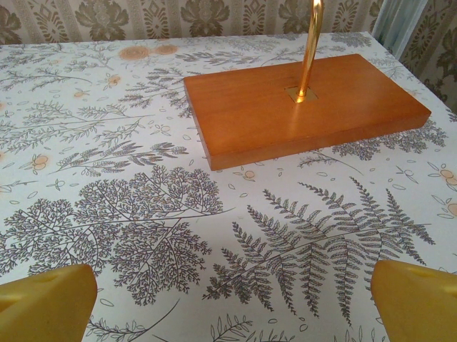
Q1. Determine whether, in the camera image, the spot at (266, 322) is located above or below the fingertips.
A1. below

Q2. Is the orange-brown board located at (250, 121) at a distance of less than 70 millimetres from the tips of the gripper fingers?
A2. nope

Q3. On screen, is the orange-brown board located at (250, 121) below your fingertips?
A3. nope

